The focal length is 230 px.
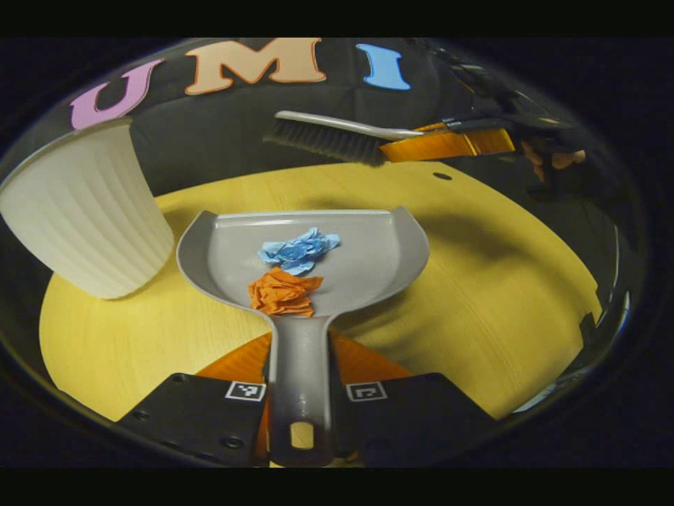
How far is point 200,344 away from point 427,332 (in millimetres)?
200

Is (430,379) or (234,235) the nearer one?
(430,379)

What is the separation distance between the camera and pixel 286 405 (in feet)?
0.272

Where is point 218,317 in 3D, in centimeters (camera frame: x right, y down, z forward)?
(-10.8, 6.8, 17.9)

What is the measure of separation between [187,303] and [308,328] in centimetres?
14.5

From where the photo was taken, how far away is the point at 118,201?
0.463ft

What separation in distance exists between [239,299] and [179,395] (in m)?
0.128

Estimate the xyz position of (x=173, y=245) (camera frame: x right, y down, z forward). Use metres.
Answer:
(-0.228, -0.013, 0.256)

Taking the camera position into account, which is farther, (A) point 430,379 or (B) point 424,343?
(B) point 424,343

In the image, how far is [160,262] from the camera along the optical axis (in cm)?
21.9

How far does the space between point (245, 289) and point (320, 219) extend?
12.0cm

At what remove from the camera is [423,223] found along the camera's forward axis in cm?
32.1

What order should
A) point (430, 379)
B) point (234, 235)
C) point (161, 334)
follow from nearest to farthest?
point (430, 379)
point (161, 334)
point (234, 235)

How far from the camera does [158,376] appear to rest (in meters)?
0.117

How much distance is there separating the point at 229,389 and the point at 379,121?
0.661 m

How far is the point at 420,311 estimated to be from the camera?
7.66 inches

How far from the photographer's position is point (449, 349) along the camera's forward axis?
161 mm

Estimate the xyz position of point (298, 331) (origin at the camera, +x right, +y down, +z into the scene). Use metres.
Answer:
(-0.022, 0.054, 0.126)

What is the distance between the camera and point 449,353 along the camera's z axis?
0.519 feet

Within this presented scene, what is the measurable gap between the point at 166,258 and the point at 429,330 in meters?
0.317

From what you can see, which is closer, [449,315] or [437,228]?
[449,315]

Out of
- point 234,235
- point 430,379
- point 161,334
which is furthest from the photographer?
point 234,235

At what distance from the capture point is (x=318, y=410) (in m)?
0.082
